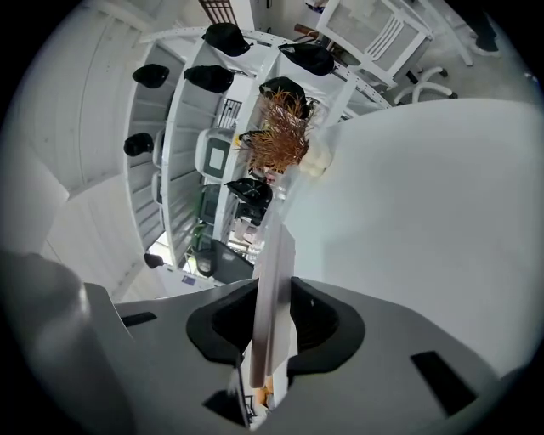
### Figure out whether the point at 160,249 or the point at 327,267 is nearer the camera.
The point at 327,267

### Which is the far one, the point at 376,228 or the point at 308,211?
The point at 308,211

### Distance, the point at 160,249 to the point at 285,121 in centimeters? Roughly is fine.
About 630 centimetres

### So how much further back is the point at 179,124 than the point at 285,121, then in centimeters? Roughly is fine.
About 29 centimetres

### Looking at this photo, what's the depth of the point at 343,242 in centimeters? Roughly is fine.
About 22 centimetres

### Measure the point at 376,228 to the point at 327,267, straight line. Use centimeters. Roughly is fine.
About 12 centimetres

